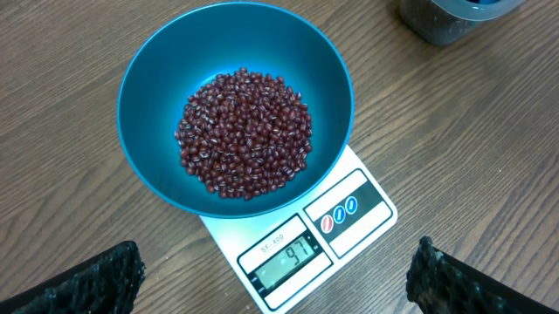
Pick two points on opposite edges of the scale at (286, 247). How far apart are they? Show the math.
Real size ~ 15.4 cm
Opposite edges: (234, 270), (374, 179)
Apparent size = sqrt((374 - 234)**2 + (270 - 179)**2) = 167 px
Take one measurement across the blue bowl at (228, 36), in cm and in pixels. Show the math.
Real size ~ 16.6 cm
Opposite edges: (117, 110), (354, 110)
Apparent size = 354 - 117 = 237 px
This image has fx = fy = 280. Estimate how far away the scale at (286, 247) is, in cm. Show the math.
Depth = focal length * real size / apparent size = 280 * 15.4 / 167 = 25.8 cm
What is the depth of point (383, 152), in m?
0.299
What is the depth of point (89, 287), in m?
0.070
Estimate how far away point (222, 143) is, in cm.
24.3
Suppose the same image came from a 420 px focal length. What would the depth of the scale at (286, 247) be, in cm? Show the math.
Depth = focal length * real size / apparent size = 420 * 15.4 / 167 = 38.7 cm
